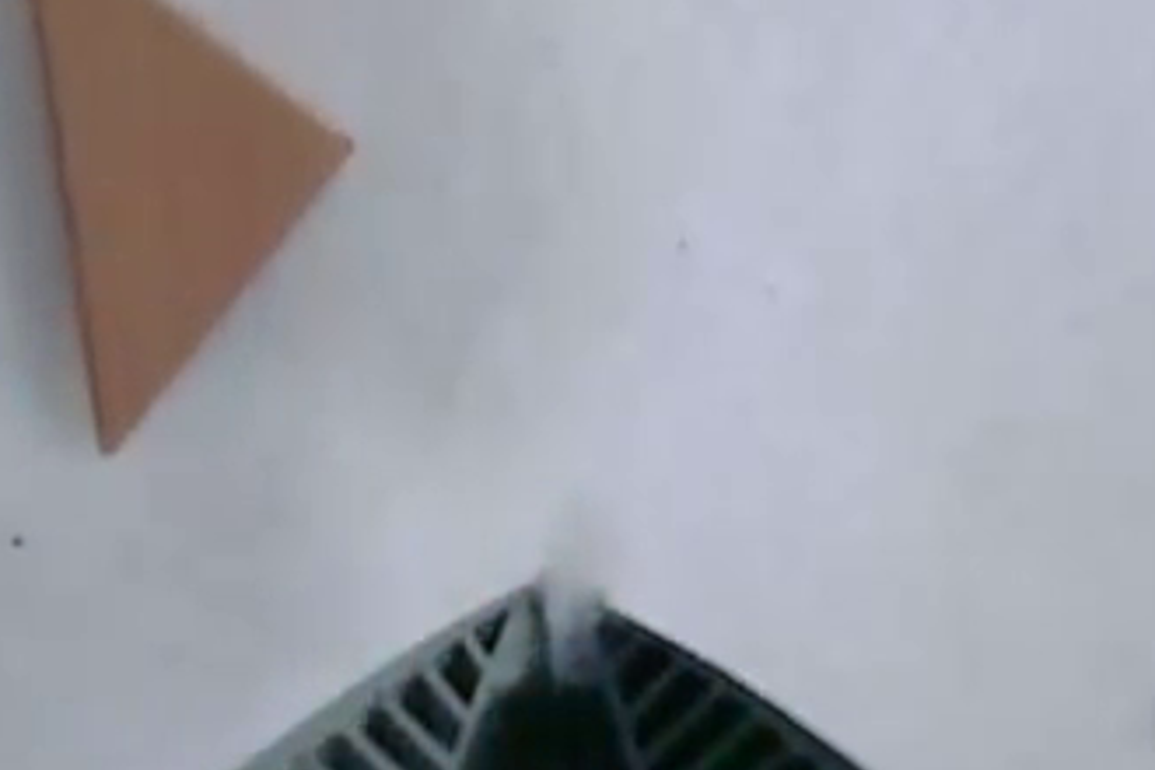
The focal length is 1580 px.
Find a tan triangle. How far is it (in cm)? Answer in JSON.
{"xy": [194, 166], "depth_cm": 13.3}
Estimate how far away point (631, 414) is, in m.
0.15
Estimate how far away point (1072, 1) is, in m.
0.15
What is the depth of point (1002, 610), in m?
0.15
